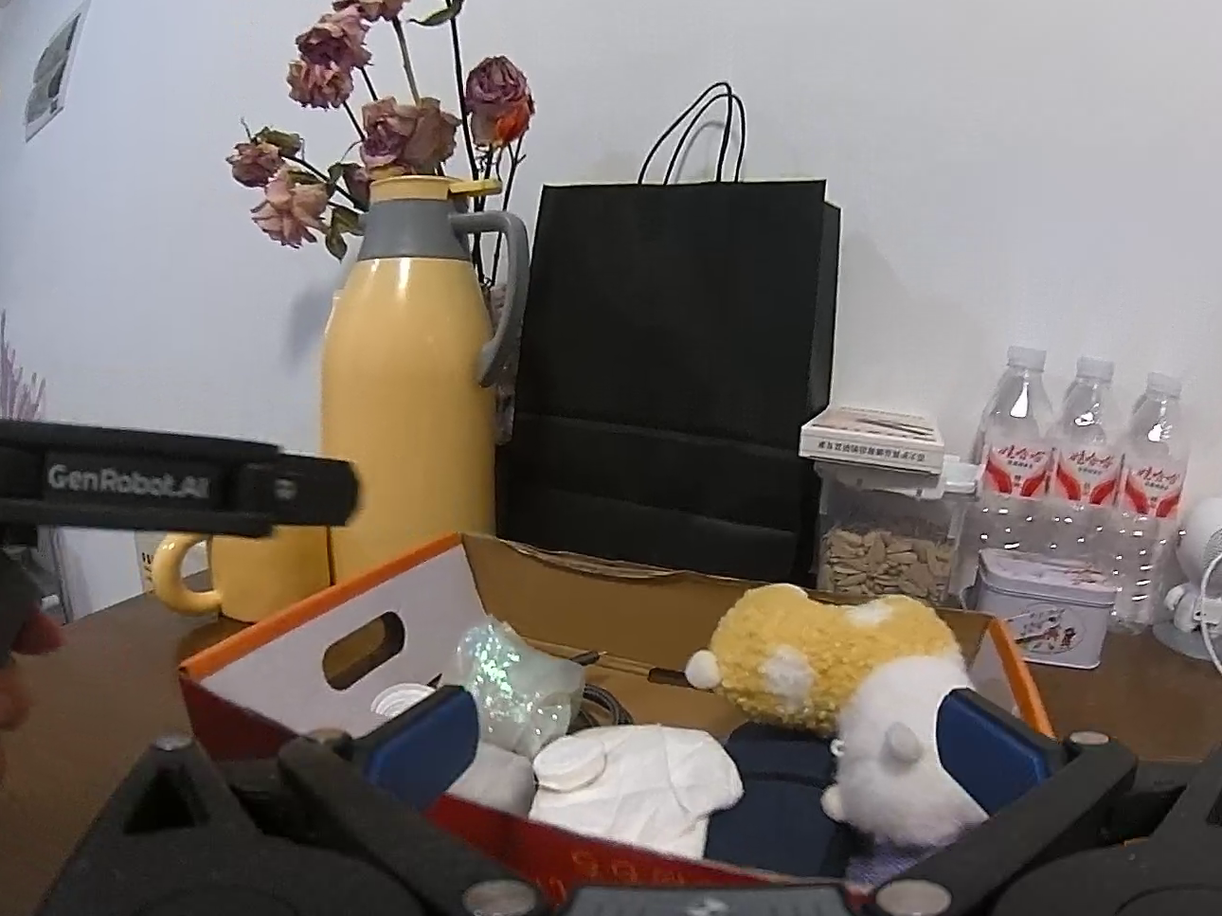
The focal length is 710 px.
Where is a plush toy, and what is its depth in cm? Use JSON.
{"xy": [790, 656], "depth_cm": 26.5}
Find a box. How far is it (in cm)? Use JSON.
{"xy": [1058, 605], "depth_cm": 45.8}
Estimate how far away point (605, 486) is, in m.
0.57
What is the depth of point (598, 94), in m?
0.60
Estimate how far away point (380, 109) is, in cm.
44.5
